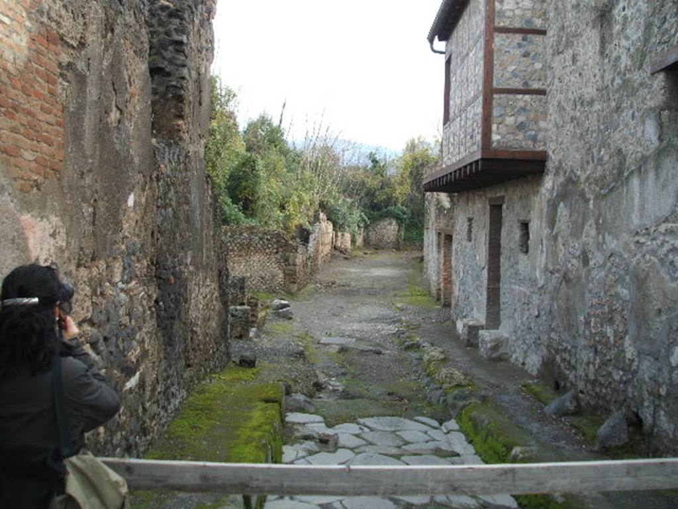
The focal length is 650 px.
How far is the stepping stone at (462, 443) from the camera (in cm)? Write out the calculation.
Opposite edges: (451, 431), (469, 455)
Physical span ~ 30.0 cm
Span in the image = sqrt((469 - 451)**2 + (455 - 431)**2) = 30 px
Depth = focal length * physical span / span in the image = 650 * 30.0 / 30 = 650.0 cm
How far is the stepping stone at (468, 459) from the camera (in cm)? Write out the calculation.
Opposite edges: (450, 459), (481, 459)
Physical span ~ 29.0 cm
Span in the image = 481 - 450 = 31 px
Depth = focal length * physical span / span in the image = 650 * 29.0 / 31 = 608.1 cm
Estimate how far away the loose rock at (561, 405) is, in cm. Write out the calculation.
Opposite edges: (545, 412), (577, 395)
Physical span ~ 37.5 cm
Span in the image = sqrt((577 - 545)**2 + (412 - 395)**2) = 36 px
Depth = focal length * physical span / span in the image = 650 * 37.5 / 36 = 677.1 cm
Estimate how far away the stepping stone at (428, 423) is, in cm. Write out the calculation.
Opposite edges: (414, 417), (440, 426)
Physical span ~ 31.4 cm
Span in the image = sqrt((440 - 414)**2 + (426 - 417)**2) = 28 px
Depth = focal length * physical span / span in the image = 650 * 31.4 / 28 = 728.9 cm
